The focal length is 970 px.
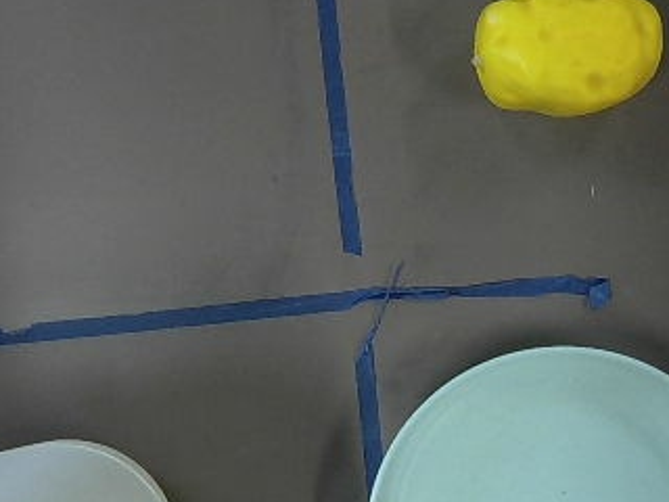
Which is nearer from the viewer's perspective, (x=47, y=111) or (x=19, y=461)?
(x=19, y=461)

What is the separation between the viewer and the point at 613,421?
0.51m

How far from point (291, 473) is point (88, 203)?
0.592ft

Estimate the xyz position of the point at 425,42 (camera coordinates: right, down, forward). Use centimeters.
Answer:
(4.8, -10.9, 50.6)

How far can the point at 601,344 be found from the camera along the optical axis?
517 millimetres

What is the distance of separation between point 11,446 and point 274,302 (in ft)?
0.53

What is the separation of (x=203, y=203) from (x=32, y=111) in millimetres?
103

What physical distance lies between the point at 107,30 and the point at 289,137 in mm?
111

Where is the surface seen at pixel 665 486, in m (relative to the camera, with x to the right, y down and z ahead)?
(0.174, 0.123, 0.513)

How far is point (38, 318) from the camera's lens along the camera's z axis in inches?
20.55

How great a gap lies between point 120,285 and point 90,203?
0.151 ft

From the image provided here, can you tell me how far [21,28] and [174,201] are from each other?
0.12m

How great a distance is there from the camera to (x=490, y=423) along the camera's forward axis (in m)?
0.51

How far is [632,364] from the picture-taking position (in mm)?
498

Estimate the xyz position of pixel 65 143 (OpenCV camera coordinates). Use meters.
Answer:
(-0.142, -0.057, 0.514)

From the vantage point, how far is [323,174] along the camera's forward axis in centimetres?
51.3

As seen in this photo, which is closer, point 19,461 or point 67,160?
point 19,461

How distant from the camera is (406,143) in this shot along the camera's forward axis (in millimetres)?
510

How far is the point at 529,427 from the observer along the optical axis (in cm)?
51.2

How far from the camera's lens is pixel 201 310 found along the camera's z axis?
0.52 metres
